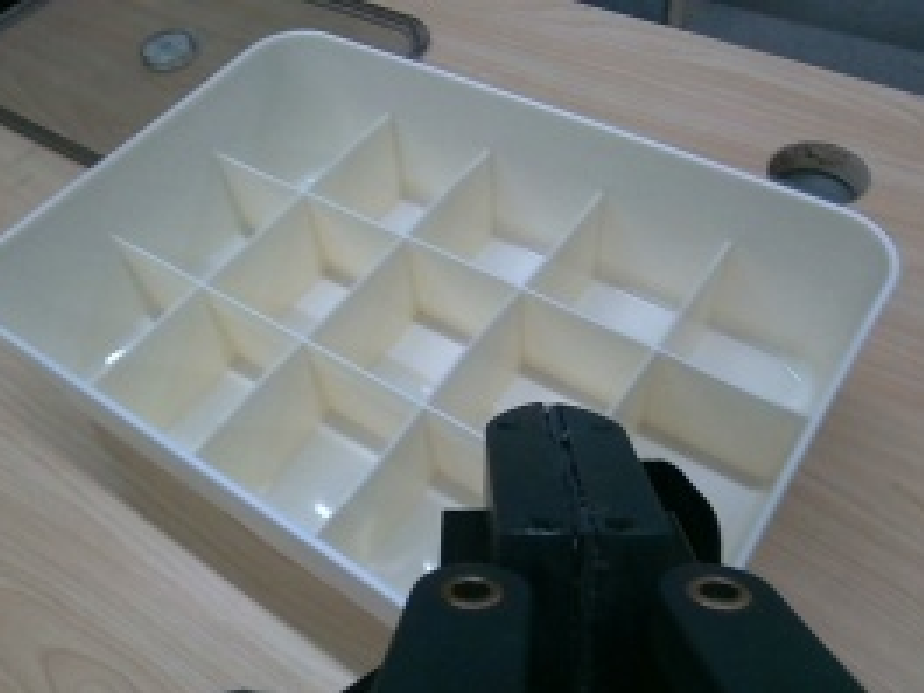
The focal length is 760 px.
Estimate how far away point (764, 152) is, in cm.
39.4
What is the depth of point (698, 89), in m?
0.427
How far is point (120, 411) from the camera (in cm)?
24.2
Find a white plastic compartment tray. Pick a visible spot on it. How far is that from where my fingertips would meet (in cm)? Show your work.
Where the fingertips would meet: at (541, 477), depth ≈ 11.2 cm
White plastic compartment tray: at (386, 299), depth ≈ 32.5 cm
Ahead = object depth − fingertip depth = 32.5 − 11.2 = 21.3 cm
Right of the fingertips ≈ -4.9 cm
Down from the fingertips ≈ -6.1 cm
Straight-line distance = √(ahead² + right² + down²) = √(21.3² + (-4.9)² + (-6.1)²) = 22.7 cm
